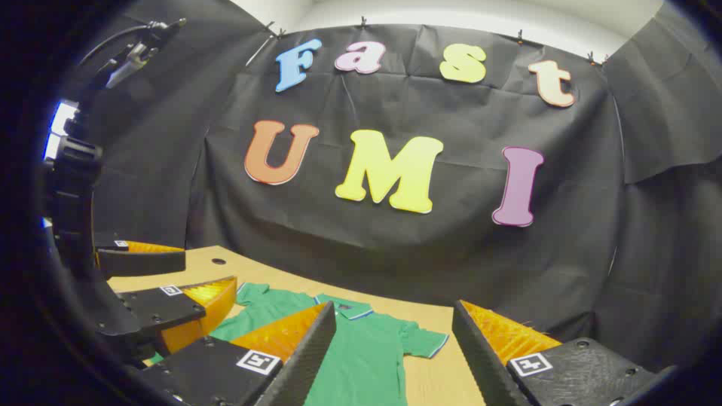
Camera-to-spot at <197, 220> range?
Answer:
734mm
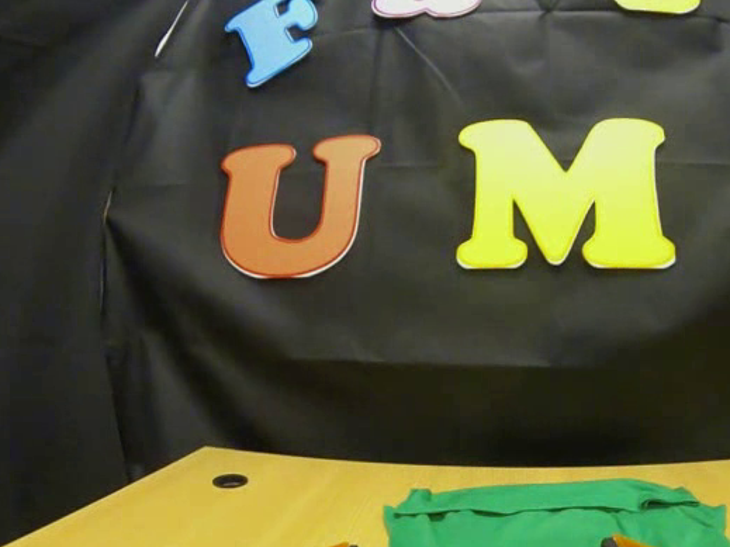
Camera-to-spot at <564, 51> range?
Answer:
672mm
